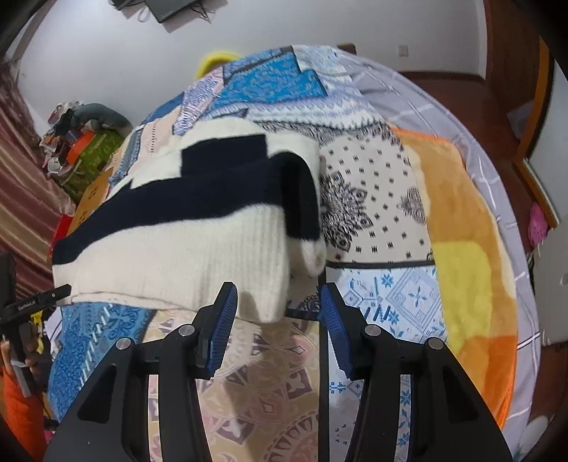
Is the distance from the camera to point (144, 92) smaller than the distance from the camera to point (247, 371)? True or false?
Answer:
False.
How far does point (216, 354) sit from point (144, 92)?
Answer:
About 178.7 cm.
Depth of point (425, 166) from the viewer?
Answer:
About 22.4 cm.
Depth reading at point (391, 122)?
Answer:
About 31.7 cm.
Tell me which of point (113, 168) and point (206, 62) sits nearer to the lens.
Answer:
Point (113, 168).
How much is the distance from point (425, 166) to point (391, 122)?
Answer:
About 14.8 cm.
